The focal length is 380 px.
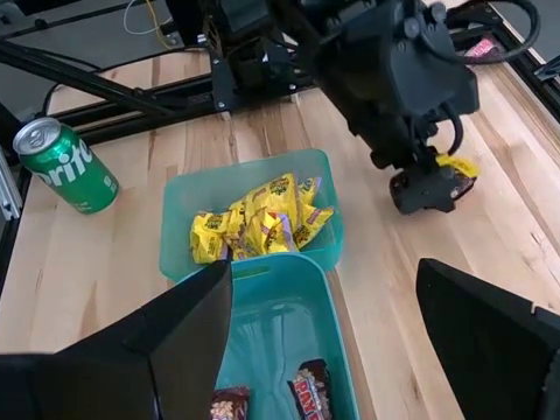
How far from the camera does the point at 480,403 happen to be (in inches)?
2.95

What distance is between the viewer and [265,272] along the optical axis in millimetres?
360

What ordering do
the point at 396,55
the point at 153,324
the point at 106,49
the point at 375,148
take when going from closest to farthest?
the point at 153,324 → the point at 396,55 → the point at 375,148 → the point at 106,49

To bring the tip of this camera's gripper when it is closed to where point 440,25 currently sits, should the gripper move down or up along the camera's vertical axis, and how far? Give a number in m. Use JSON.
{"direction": "up", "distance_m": 0.148}

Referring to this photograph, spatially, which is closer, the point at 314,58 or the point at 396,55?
the point at 396,55

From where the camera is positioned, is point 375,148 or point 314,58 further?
point 375,148

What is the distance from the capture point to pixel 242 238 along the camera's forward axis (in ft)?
1.361

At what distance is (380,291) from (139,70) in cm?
56.4

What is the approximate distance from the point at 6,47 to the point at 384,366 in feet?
1.833

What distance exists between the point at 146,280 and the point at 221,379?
0.150 meters

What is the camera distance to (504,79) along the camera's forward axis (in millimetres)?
514

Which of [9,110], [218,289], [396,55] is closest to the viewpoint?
[218,289]

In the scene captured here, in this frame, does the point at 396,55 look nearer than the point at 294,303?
Yes

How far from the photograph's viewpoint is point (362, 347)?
1.189 feet

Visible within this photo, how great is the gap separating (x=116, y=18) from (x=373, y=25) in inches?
109.58

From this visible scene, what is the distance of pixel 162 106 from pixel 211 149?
10.4cm

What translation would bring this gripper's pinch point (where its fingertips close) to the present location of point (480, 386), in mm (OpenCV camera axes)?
(26, 18, -34)

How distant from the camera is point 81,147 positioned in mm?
452

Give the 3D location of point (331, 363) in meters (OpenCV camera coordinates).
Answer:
(0.048, 0.141, 0.345)

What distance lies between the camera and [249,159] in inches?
20.41

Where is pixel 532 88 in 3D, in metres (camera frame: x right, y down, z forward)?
(0.340, -0.164, 0.493)

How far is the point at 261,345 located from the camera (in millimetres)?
377

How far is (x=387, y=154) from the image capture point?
36.5 centimetres

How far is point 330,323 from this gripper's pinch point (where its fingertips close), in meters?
0.228

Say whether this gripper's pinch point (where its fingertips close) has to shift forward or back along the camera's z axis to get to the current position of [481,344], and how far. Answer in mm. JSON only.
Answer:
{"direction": "back", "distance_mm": 35}

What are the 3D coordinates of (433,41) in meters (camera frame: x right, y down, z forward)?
(0.105, -0.116, 0.255)

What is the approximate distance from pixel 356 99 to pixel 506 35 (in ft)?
1.263
